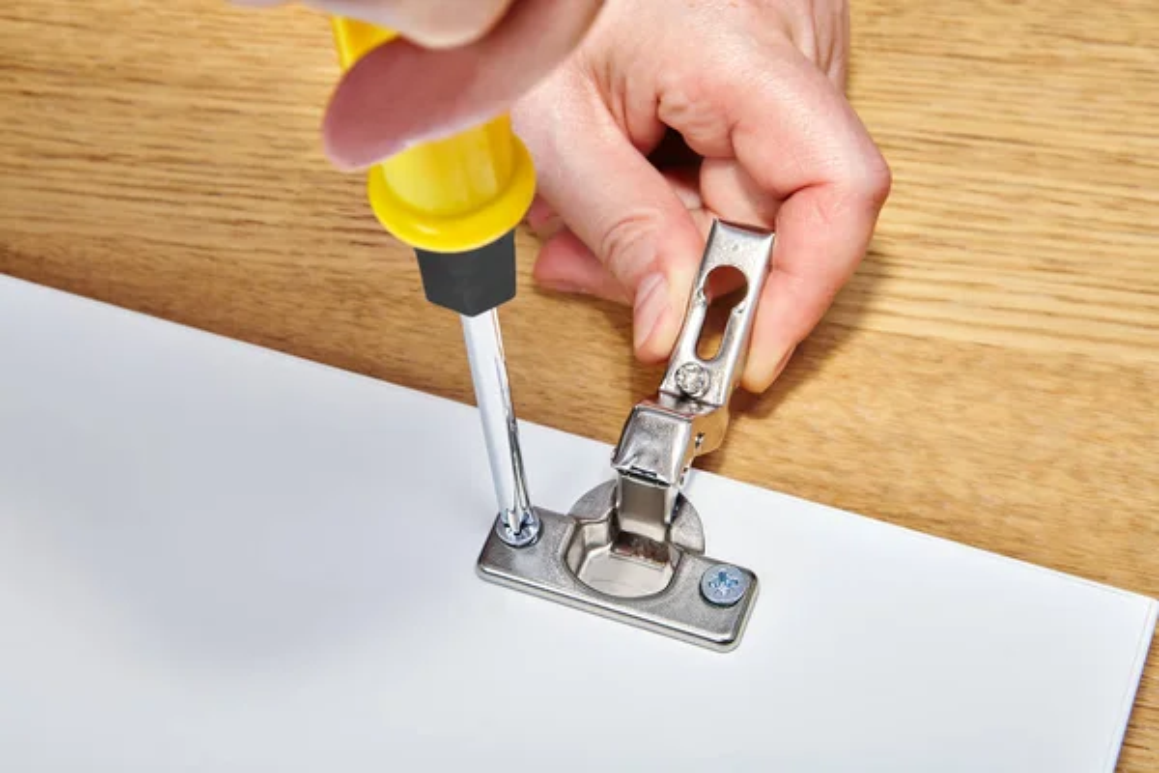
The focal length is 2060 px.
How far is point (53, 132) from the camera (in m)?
0.62
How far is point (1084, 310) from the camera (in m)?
0.55
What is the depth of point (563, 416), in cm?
54.0
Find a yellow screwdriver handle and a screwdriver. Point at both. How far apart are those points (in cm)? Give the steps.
Yellow screwdriver handle: at (445, 172), depth ~ 38.7 cm
Screwdriver: at (462, 257), depth ~ 41.0 cm
Offset across the image ~ 1.5 cm
Depth offset = 41.0 - 38.7 = 2.3 cm
Straight-line distance = sqrt(offset across the image**2 + depth offset**2) = sqrt(1.5**2 + 2.3**2) = 2.7 cm
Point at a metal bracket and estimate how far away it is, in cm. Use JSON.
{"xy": [644, 493], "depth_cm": 49.3}
